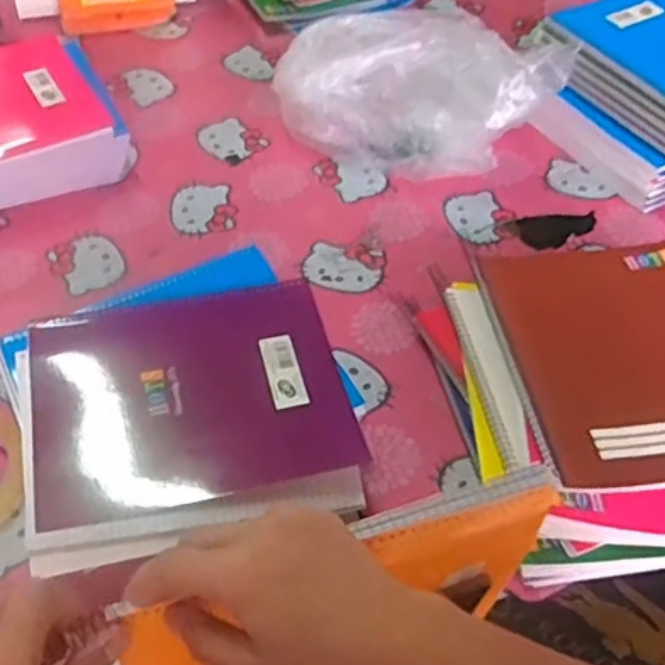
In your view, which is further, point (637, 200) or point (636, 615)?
point (637, 200)

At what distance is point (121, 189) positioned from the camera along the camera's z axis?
0.875 m

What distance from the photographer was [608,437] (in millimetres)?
676

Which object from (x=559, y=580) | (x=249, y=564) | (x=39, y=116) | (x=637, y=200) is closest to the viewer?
(x=249, y=564)

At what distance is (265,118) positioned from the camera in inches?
38.62

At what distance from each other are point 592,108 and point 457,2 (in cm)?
38.8

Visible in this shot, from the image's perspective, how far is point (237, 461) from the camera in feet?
2.031

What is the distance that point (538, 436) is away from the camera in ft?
2.187

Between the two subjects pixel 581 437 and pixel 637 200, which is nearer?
pixel 581 437

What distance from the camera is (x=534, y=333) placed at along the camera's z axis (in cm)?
72.2

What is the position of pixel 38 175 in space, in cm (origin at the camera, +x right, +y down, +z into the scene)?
(-31.1, -16.6, 80.0)

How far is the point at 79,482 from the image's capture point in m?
0.591

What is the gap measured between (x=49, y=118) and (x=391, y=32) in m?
0.416

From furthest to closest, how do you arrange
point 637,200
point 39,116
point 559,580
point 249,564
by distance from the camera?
point 637,200 > point 39,116 > point 559,580 > point 249,564

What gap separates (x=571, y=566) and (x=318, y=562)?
341 millimetres

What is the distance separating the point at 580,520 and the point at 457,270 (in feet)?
0.877

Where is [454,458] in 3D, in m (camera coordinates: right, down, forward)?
(0.104, 0.108, 0.698)

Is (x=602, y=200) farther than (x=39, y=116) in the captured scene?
Yes

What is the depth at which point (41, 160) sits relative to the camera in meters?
0.792

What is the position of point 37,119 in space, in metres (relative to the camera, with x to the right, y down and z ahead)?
(-0.322, -0.232, 0.822)

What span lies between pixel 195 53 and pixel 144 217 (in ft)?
1.127

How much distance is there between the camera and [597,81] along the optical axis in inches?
35.72
